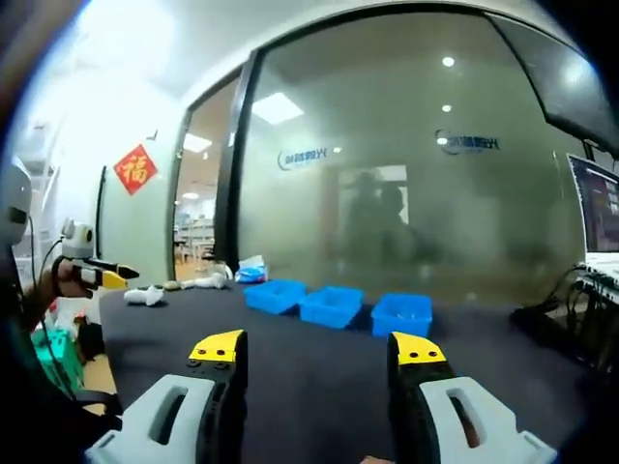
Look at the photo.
For the log: distance between the spot at (428, 246) and the spot at (357, 340)?
A) 30.7 inches
B) 15.3 inches
B
Please compare the spot at (364, 86) and the spot at (228, 147) and say which is nearer to the camera.
A) the spot at (228, 147)
B) the spot at (364, 86)
B
Which is closer to the camera if you compare the spot at (190, 187) and the spot at (215, 320)?
A) the spot at (190, 187)
B) the spot at (215, 320)
B
camera to the spot at (428, 246) distance pls
A) 15.4 inches
B) 22.7 inches
B
If you stretched a string from the spot at (364, 86) straight to the spot at (228, 147), how long would it be?
A) 15.1 inches
B) 29.9 inches
B
Compute the depth of the spot at (452, 206) in camera coordinates.
A) 9.7 inches
B) 21.1 inches
B
